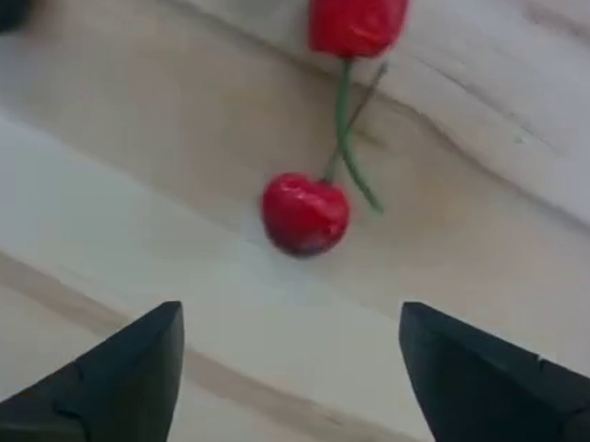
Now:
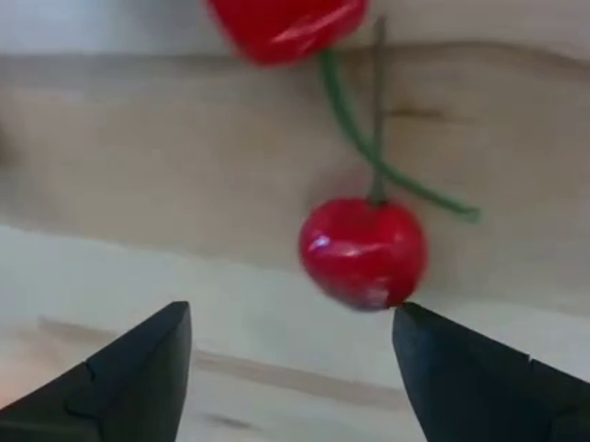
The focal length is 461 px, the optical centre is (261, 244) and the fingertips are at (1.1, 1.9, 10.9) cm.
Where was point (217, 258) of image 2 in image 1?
[172, 195]
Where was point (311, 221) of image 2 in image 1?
[281, 179]
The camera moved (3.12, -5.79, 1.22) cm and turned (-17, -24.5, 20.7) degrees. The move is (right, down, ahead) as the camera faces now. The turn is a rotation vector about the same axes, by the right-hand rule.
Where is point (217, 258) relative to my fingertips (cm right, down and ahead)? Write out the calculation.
In image 1: (172, 195)
Lens distortion: small
Corrected for the turn = (172, 195) rotated by (17, 24.5, -20.7) degrees = (331, 50)
Disparity in y = 50 − 258 = -208 px
Pixels from centre = 50 − 244 = -194 px
Depth = (focal length × move down − pixels from centre × move ahead) / disparity = (461 × (-5.79) − (-194) × 1.22) / (-208) = (-2669.19 − (-236.68)) / (-208) = -2432.51 / (-208) = 11.7 cm
Right of the camera = (x − centre x) × depth / focal length = (217 − 261) × 11.7 / 461 = -1.1 cm
Down from the camera = (y − centre y) × depth / focal length = (258 − 244) × 11.7 / 461 = 0.4 cm
From the fingertips = (right, down, depth) − fingertips = (-1.1, 0.4, 11.7) − (1.1, 1.9, 10.9) = (-2.2, -1.5, 0.8) cm
Would the fingertips close on that exact spot? maybe
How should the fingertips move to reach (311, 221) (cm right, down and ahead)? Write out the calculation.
In image 1: (281, 179)
Lens distortion: small
Corrected for the turn = (281, 179) rotated by (17, 24.5, -20.7) degrees = (445, -31)
Disparity in y = -31 − 221 = -252 px
Pixels from centre = -31 − 244 = -275 px
Depth = (focal length × move down − pixels from centre × move ahead) / disparity = (461 × (-5.79) − (-275) × 1.22) / (-252) = (-2669.19 − (-335.5)) / (-252) = -2333.69 / (-252) = 9.3 cm
Right of the camera = (x − centre x) × depth / focal length = (311 − 261) × 9.3 / 461 = 1.0 cm
Down from the camera = (y − centre y) × depth / focal length = (221 − 244) × 9.3 / 461 = -0.5 cm
From the fingertips = (right, down, depth) − fingertips = (1.0, -0.5, 9.3) − (1.1, 1.9, 10.9) = (-0.1, -2.4, -1.6) cm
Would the fingertips close on that exact spot? no
